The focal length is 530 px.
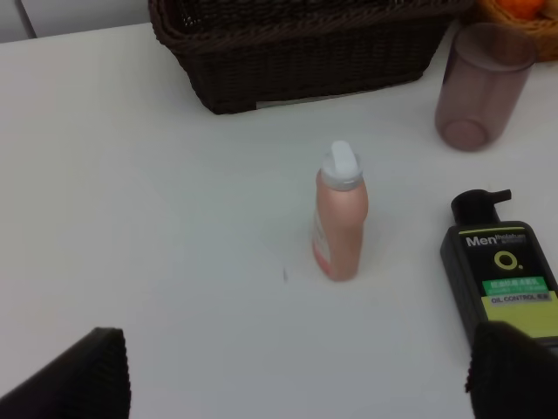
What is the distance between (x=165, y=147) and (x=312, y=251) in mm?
185

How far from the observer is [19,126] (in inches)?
21.01

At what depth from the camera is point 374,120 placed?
52.8cm

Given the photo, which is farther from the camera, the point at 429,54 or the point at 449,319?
the point at 429,54

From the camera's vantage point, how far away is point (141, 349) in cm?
39.0

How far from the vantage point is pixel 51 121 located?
0.54 m

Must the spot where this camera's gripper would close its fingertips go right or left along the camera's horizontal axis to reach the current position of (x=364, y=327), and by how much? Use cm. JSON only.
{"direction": "right", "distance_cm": 5.7}

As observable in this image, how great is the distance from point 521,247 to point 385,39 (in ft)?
0.74

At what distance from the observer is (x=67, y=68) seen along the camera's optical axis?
587 mm

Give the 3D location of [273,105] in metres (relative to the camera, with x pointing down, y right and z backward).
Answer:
(-0.110, -0.010, -0.542)

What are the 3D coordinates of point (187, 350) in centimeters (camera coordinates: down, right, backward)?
(10.1, -7.0, -38.9)

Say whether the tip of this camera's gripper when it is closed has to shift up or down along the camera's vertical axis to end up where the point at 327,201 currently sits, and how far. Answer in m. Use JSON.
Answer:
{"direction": "up", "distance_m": 0.038}

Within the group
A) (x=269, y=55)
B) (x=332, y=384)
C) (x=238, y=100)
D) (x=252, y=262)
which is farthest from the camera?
(x=238, y=100)

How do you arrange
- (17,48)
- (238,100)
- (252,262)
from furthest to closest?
(17,48)
(238,100)
(252,262)

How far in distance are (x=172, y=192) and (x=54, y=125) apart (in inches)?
6.13

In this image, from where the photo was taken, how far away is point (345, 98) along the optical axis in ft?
1.80

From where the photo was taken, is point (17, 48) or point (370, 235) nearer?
point (370, 235)

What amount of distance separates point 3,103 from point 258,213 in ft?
1.00

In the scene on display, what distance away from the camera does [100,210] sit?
46.8 cm

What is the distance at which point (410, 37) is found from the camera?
0.49m

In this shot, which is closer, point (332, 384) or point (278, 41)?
point (332, 384)

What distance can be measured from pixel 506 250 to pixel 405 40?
223mm

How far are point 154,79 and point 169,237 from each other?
20.9 cm

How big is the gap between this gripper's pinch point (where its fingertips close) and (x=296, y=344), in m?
0.27

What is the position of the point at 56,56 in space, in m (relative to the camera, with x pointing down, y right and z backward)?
(-0.176, -0.256, -0.601)

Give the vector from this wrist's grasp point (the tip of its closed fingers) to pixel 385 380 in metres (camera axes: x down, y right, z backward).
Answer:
(0.087, 0.068, -0.249)

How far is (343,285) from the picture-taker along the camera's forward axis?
0.42 metres
